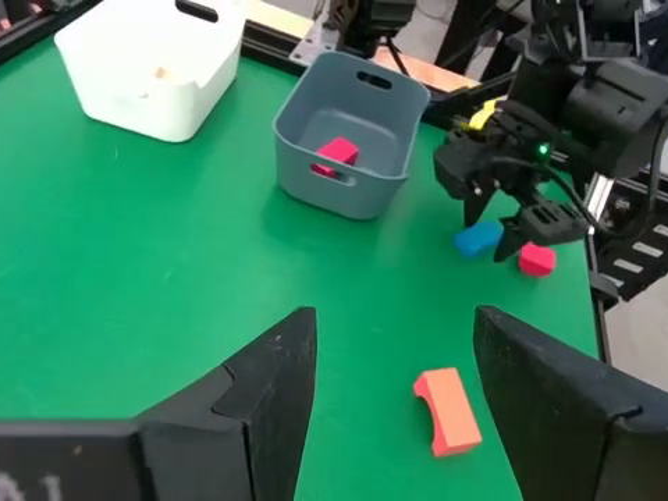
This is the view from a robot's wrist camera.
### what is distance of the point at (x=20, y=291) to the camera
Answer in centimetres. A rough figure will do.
~37 cm

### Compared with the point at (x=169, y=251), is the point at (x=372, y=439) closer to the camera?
Yes

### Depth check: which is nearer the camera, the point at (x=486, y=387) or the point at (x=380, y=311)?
The point at (x=486, y=387)

